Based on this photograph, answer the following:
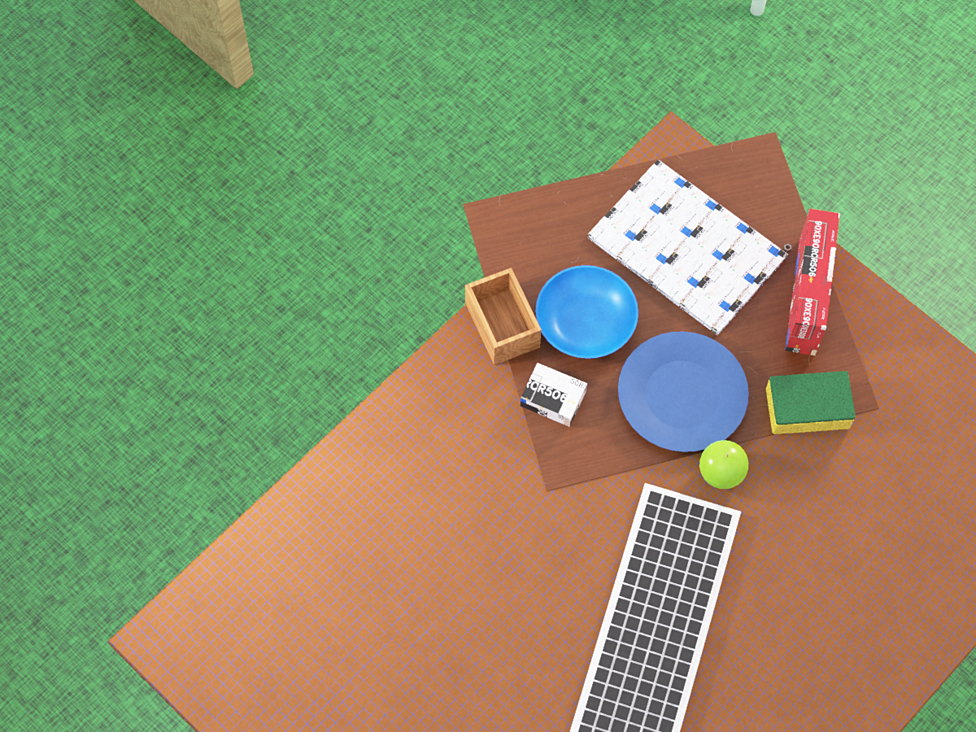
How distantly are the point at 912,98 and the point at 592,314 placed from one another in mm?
1488

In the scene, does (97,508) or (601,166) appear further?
(601,166)

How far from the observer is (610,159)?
3.753 metres

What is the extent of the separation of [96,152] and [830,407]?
1.818 meters

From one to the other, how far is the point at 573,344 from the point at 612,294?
0.091 m

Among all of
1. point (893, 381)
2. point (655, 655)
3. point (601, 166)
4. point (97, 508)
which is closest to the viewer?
point (655, 655)

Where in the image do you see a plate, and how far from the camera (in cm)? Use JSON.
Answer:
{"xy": [683, 391], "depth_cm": 254.7}

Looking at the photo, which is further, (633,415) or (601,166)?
(601,166)

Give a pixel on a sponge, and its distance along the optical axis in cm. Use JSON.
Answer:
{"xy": [810, 402], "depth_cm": 250.3}

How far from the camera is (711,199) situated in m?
2.657

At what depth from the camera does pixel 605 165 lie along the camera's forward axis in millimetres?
3747

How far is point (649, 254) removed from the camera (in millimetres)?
2622

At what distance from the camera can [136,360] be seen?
357.4 centimetres

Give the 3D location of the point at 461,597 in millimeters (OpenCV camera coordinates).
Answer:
(-34, 298, 2437)

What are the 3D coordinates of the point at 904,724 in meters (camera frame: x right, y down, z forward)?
(0.522, 0.449, 2.374)

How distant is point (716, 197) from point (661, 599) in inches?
23.60

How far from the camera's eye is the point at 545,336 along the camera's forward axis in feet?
8.362

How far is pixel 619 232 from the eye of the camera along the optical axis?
2.636 meters

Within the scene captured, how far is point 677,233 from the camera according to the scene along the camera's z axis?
2.636 meters
